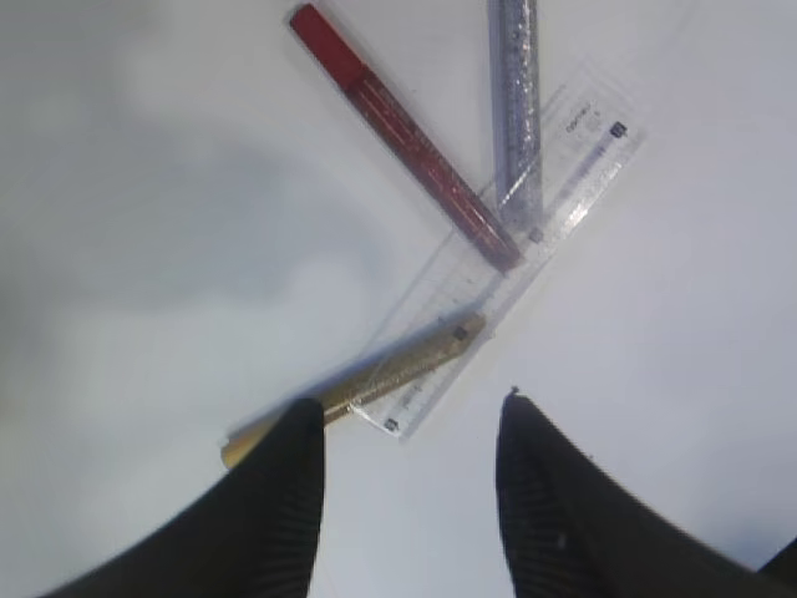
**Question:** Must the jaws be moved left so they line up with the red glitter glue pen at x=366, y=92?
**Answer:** yes

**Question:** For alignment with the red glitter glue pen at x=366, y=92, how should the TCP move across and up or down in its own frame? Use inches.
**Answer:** Shift 0.6 inches left and 2.2 inches up.

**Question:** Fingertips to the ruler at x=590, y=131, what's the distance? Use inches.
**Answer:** 6.5 inches from the fingertips.

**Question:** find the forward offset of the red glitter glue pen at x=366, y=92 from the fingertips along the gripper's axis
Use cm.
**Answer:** The red glitter glue pen at x=366, y=92: 13.9 centimeters.

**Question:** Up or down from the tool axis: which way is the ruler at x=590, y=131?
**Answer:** It's up.

